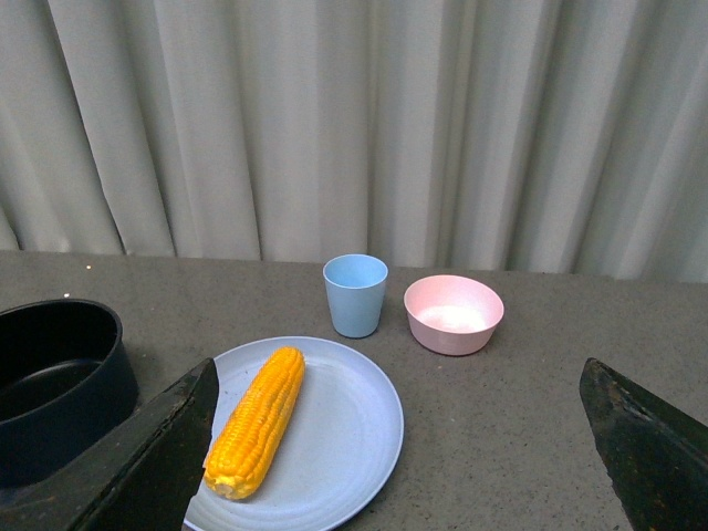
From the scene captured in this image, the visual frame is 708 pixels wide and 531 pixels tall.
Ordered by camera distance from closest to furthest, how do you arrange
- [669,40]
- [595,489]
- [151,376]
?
1. [595,489]
2. [151,376]
3. [669,40]

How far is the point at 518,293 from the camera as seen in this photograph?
25.03 inches

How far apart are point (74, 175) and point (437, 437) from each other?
633mm

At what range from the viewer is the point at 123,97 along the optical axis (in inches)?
23.24

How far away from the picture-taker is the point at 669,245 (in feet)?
2.154

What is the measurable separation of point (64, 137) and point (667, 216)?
87.2cm

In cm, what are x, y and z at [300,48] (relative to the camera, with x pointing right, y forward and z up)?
(-6.8, 54.8, 27.9)

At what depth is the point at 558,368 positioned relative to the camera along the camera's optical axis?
498 millimetres

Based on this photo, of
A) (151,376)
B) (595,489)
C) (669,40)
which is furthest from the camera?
(669,40)

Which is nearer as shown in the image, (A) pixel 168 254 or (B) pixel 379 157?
(B) pixel 379 157

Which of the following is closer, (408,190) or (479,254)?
(408,190)

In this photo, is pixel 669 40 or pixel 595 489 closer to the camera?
pixel 595 489

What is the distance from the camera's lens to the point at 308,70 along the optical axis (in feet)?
1.836

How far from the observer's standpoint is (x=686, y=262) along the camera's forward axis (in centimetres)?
66.8

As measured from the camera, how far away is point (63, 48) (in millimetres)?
551

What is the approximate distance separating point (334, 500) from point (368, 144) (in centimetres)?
46.2

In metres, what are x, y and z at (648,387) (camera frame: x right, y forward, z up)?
(0.320, 0.474, -0.127)

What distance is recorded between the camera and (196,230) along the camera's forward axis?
0.692 m

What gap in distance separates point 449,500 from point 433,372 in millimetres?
152

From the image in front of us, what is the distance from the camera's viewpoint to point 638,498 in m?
0.082

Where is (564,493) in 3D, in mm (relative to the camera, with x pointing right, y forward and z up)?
(178, 369, -189)

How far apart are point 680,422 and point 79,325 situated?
1.758 ft

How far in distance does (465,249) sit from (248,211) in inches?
13.66
